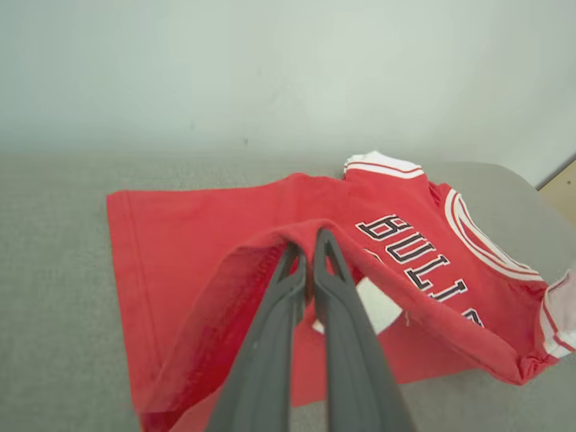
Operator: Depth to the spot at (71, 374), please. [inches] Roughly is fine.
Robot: About 6 in
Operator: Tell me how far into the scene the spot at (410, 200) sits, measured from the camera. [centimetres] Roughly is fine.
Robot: About 33 cm
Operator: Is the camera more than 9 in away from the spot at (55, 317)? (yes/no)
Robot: No
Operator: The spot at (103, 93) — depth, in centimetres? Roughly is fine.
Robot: About 39 cm
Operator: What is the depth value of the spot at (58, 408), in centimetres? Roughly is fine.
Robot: About 15 cm
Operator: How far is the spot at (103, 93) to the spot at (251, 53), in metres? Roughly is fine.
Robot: About 0.21 m
